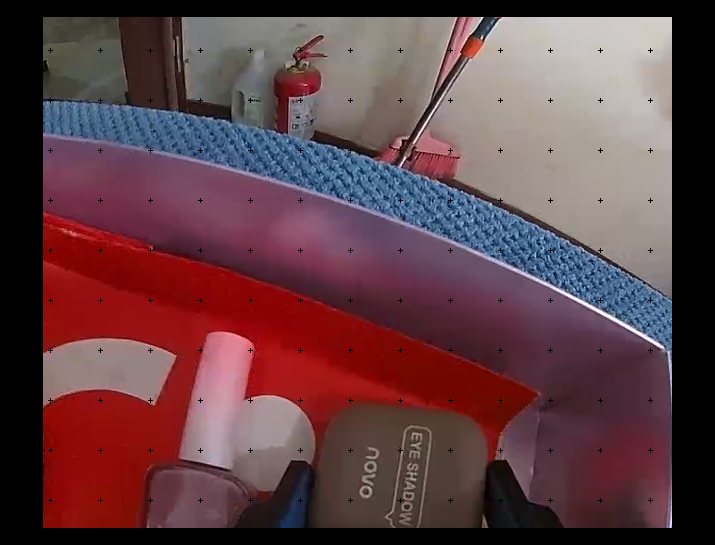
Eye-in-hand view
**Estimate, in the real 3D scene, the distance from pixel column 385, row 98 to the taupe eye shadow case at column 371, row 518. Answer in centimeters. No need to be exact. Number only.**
111

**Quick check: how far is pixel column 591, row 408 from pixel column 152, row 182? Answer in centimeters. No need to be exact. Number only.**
15

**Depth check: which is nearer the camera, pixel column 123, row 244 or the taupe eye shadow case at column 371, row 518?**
taupe eye shadow case at column 371, row 518

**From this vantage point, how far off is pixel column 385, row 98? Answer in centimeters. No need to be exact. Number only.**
106

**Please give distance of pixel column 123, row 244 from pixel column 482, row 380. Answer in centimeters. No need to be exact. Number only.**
13

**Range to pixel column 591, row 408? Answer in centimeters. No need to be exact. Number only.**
10

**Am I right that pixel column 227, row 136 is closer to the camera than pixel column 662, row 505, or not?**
No

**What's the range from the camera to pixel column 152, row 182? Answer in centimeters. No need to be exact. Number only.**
10

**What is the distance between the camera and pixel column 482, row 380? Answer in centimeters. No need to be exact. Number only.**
12

